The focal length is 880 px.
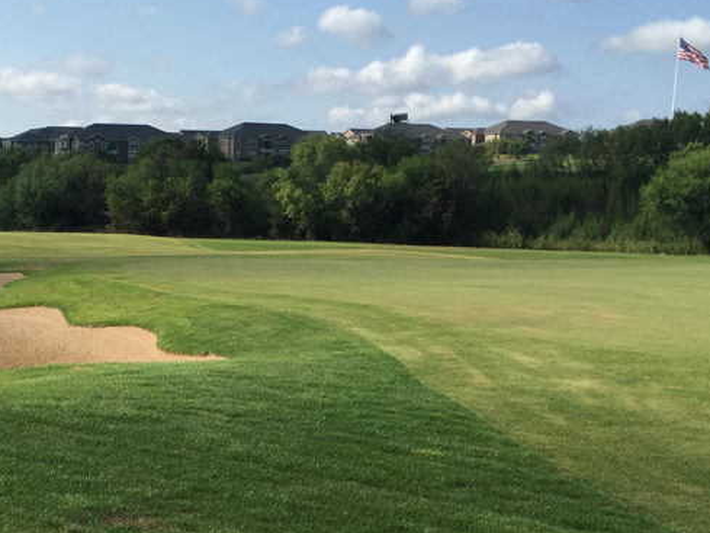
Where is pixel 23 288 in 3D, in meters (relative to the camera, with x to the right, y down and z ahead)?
(-10.75, 0.71, 27.50)

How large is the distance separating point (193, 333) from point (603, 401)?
8916 millimetres

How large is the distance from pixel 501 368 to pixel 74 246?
122 feet

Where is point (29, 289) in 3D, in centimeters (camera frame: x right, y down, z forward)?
(-1040, 74, 2710)

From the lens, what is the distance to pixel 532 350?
16.0m

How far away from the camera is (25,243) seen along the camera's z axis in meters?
46.8

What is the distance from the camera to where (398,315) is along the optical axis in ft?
64.3

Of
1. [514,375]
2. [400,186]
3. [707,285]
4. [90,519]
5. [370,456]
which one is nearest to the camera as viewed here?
[90,519]

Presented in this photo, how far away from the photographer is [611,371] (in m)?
14.4

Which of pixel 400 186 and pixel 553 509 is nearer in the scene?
pixel 553 509

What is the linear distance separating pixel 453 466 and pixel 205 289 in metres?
16.9

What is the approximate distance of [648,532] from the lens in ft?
25.2

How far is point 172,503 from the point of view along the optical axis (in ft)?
21.3

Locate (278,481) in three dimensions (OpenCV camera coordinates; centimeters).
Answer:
(-67, 185, 748)

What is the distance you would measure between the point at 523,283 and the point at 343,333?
12447 millimetres

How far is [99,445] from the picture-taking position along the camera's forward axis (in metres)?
7.81

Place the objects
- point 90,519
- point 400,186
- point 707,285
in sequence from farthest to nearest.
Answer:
1. point 400,186
2. point 707,285
3. point 90,519

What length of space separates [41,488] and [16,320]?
17.1 m

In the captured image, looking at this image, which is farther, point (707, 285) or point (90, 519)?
point (707, 285)

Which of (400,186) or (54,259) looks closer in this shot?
(54,259)

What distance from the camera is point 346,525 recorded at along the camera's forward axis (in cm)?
667

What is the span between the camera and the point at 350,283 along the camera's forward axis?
27548mm

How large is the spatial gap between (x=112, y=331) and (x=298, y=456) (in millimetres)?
12779
